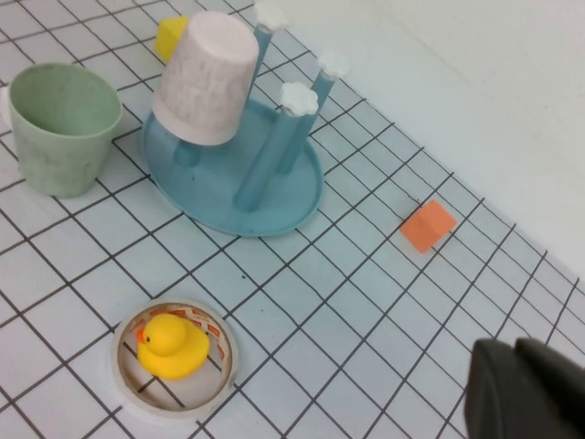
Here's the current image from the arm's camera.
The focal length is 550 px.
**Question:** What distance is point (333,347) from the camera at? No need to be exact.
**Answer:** 0.47 m from the camera.

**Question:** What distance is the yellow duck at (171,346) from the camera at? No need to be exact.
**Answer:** 0.37 m from the camera.

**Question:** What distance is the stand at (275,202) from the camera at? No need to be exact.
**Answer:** 0.53 m from the camera.

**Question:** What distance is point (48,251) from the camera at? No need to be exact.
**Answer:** 0.42 m from the camera.

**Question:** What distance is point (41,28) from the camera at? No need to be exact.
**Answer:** 0.55 m from the camera.

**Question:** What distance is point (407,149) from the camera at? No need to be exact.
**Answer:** 0.67 m from the camera.

